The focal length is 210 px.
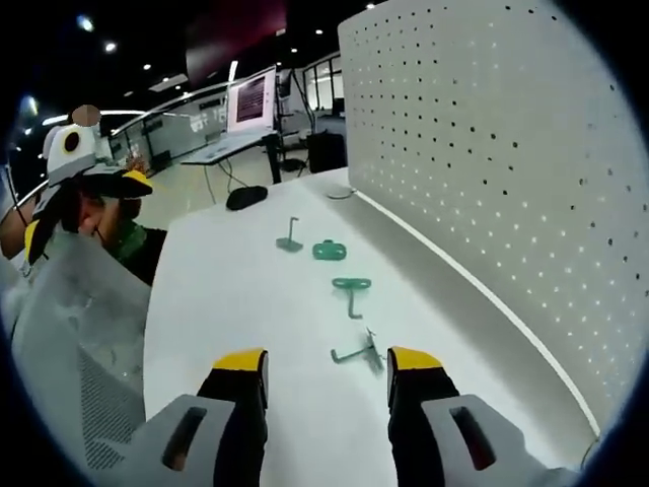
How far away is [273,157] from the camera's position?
0.798 metres

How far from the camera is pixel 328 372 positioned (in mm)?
172

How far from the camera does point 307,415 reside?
0.461 ft

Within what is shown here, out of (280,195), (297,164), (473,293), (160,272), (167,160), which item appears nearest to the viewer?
(473,293)

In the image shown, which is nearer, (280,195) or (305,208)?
(305,208)

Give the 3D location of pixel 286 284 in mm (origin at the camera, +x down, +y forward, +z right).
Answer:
(41, 260, -52)

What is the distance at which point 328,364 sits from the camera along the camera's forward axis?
0.585 feet

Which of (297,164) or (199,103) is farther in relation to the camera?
(199,103)

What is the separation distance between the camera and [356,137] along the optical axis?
14.13 inches

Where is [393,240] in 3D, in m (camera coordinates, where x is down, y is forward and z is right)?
(-0.015, 0.311, 0.098)

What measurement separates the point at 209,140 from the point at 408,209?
6469 mm

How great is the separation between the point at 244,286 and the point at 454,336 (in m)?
0.256

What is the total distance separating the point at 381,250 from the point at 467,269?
0.410 ft

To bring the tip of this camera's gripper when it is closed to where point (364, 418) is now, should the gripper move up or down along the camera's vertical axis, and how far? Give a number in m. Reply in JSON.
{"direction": "down", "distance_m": 0.082}

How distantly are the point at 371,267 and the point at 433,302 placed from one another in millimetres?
92

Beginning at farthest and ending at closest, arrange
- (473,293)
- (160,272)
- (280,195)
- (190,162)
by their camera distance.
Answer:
(190,162) → (280,195) → (160,272) → (473,293)

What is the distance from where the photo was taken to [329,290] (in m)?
0.249

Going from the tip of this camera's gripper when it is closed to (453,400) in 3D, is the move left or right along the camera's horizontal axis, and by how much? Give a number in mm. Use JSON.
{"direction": "right", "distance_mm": 33}

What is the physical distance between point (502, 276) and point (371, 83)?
328 millimetres

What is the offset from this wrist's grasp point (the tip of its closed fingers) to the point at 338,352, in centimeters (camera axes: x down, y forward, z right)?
(4.1, 6.0, -0.2)

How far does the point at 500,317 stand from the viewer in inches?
7.29

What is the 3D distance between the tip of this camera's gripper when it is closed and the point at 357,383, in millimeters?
71

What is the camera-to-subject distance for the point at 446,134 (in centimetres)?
19.2

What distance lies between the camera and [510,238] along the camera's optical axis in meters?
0.164

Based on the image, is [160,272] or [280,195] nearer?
[160,272]

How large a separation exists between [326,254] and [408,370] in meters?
0.215

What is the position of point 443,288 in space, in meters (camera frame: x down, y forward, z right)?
(0.046, 0.232, 0.141)
